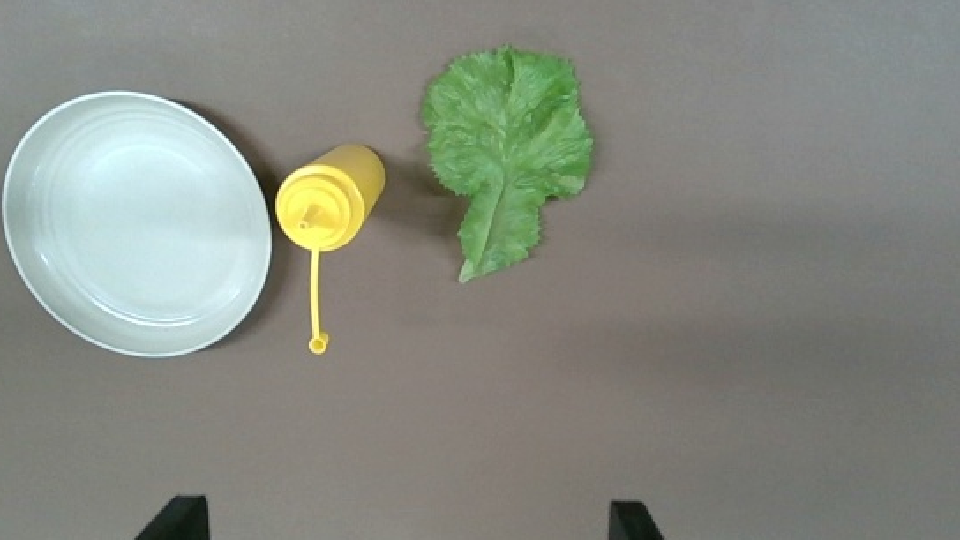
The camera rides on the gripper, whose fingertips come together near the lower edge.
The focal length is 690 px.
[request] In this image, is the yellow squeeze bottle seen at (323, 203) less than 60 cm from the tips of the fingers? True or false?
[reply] True
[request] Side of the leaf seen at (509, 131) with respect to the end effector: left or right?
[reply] right
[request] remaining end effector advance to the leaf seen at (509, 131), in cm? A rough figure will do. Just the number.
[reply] 33
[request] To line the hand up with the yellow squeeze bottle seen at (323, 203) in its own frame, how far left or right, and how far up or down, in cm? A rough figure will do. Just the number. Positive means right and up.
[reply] (-6, 7)
